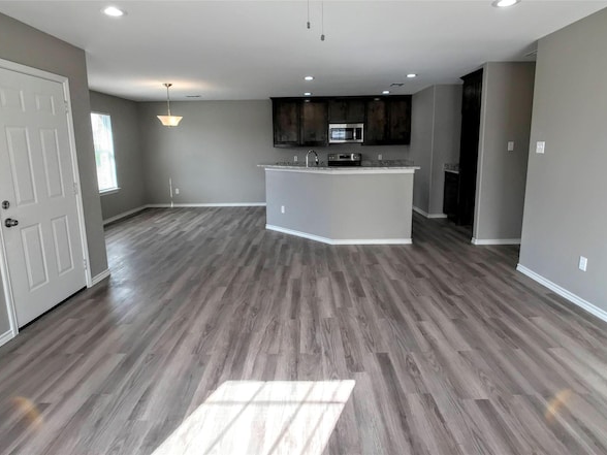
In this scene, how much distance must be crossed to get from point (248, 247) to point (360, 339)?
303 centimetres

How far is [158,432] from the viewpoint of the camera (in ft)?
6.31

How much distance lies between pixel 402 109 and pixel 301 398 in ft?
23.8

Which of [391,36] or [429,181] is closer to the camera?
[391,36]

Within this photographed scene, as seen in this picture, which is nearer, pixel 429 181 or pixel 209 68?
pixel 209 68

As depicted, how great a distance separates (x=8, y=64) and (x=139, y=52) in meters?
1.52

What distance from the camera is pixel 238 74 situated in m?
5.62

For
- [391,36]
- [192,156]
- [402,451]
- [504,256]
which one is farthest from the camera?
[192,156]

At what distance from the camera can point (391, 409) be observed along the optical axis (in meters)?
2.07

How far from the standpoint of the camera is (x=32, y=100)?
319cm

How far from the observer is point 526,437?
184 centimetres

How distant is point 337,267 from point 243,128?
17.4ft

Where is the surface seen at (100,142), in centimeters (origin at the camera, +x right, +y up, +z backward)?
(-393, 164, -743)

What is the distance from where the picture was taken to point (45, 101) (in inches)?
132

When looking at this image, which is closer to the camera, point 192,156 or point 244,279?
point 244,279

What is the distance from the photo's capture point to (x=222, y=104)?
8.65 metres

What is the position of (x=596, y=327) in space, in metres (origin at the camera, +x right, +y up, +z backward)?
(2.28, -0.78, -2.96)

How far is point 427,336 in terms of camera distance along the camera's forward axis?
285 cm

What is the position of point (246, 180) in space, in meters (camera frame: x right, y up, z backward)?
(-1.34, 1.11, -8.95)

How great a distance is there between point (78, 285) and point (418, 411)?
11.2 feet

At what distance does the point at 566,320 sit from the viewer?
3.09m

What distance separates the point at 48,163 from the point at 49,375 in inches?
74.0

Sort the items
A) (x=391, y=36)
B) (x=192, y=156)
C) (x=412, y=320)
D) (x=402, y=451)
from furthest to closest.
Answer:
(x=192, y=156) > (x=391, y=36) > (x=412, y=320) > (x=402, y=451)
